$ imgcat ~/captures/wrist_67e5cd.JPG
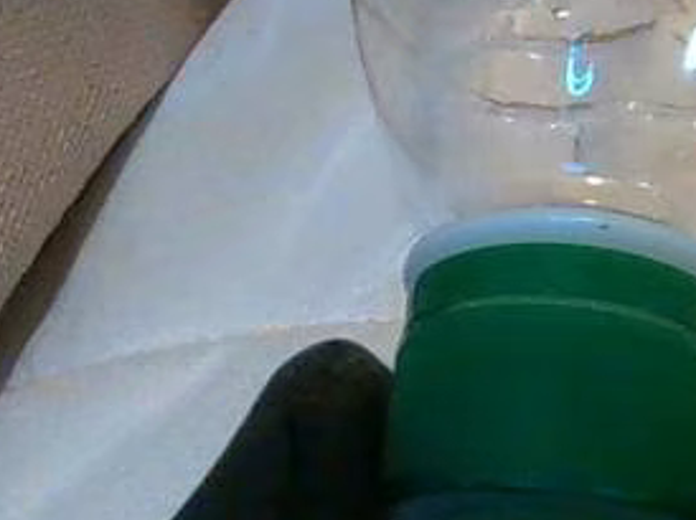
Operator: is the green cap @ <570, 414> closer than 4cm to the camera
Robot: no
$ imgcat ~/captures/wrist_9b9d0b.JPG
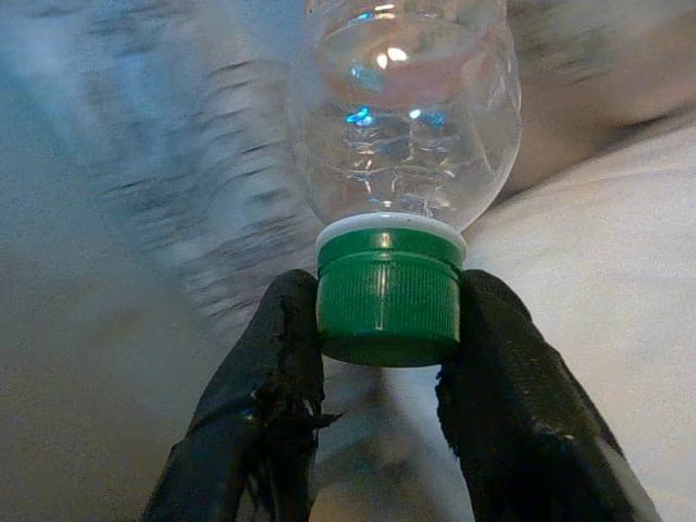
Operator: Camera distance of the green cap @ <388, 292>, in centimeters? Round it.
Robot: 8
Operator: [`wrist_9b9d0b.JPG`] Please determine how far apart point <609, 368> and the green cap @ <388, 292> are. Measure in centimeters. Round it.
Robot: 19
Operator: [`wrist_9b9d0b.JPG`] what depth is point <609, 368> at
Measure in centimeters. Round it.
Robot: 21
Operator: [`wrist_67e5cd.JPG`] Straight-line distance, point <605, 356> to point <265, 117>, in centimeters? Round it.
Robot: 8
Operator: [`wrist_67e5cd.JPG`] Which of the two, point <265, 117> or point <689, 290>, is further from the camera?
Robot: point <265, 117>
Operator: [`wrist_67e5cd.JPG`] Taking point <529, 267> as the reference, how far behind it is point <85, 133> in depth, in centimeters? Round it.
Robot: 7
